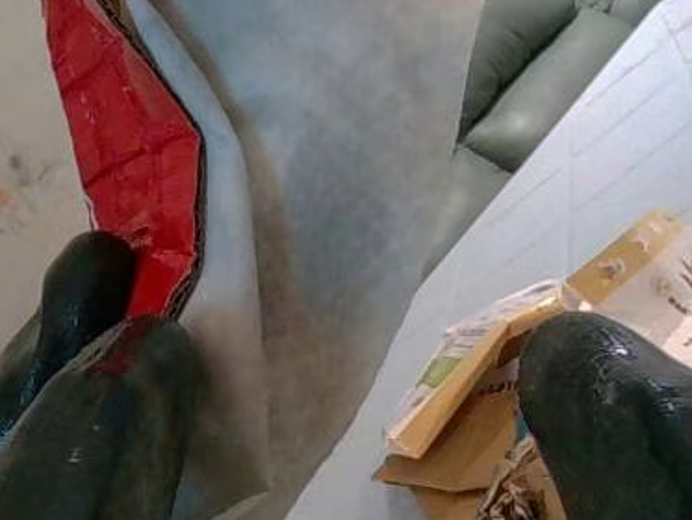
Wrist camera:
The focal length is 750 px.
> From the spot at (422, 236), how far is the spot at (216, 221) in cm? Don't use digits.
Four centimetres.
> Let me check the distance from the spot at (158, 513) to the spot at (397, 125). In cm, please. Don't use digits.
Eight centimetres.
> Which of these two is further from the camera: the spot at (158, 513), the spot at (216, 221)?
The spot at (216, 221).
> Tell me if the spot at (397, 125) is beyond 8 centimetres from the camera. Reply YES or NO.
YES.
> For this image, determine the depth of the spot at (642, 236). In cm, please. Don't use digits.
Thirty-two centimetres.
